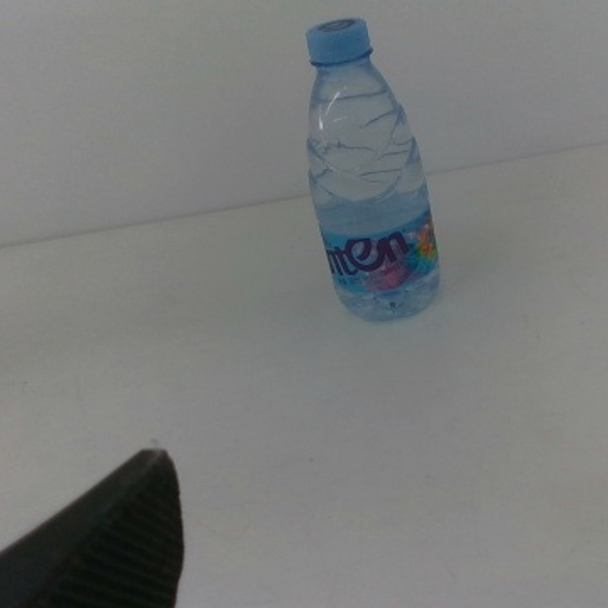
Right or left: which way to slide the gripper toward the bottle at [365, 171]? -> My answer: left.
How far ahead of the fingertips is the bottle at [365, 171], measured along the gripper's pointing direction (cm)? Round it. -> Around 31 centimeters to go.
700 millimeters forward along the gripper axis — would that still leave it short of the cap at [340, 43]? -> nope
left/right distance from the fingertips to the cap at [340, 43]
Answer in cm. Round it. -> From here, 2 centimeters to the left.
